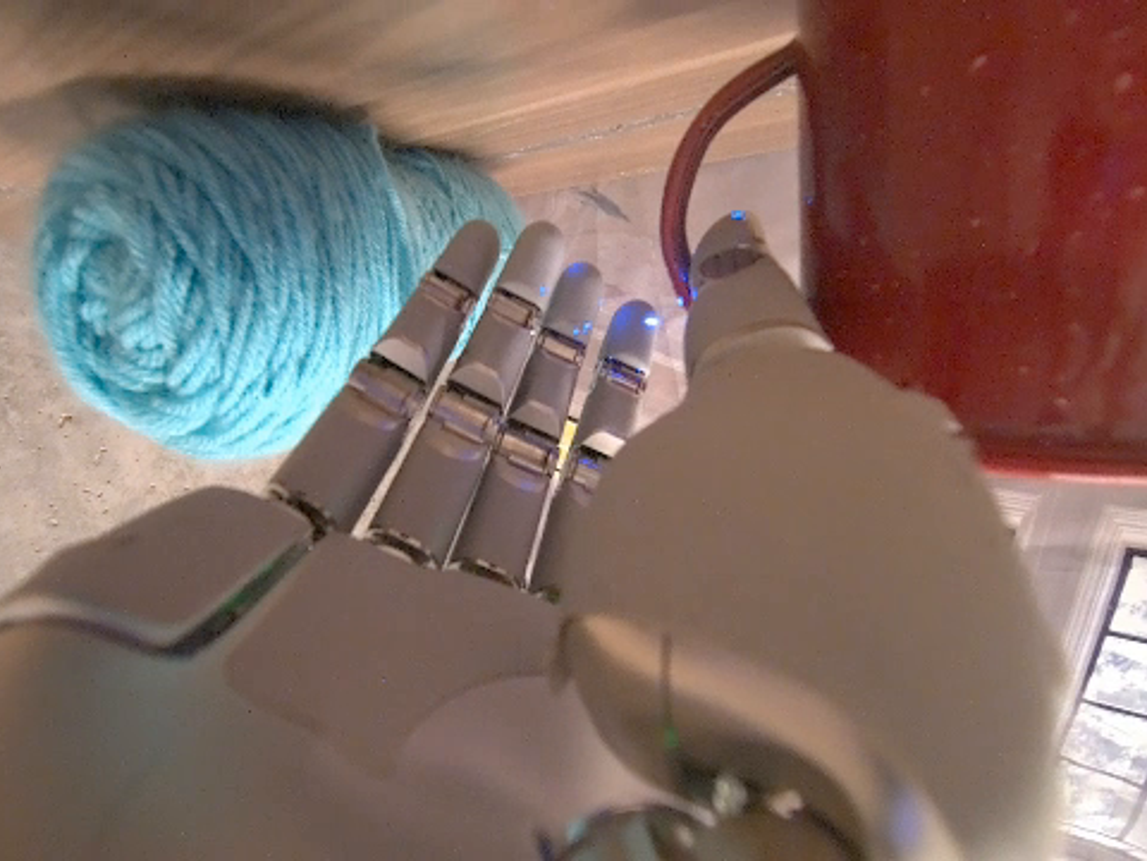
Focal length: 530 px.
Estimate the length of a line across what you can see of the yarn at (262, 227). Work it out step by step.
Actual span ≈ 12.0 cm
Opposite edges: (77, 390), (373, 130)
Span in the image = √((373 - 77)² + (390 - 130)²) = 394 px
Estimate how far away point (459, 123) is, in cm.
21.6
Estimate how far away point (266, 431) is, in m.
0.17
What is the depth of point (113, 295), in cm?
13.6
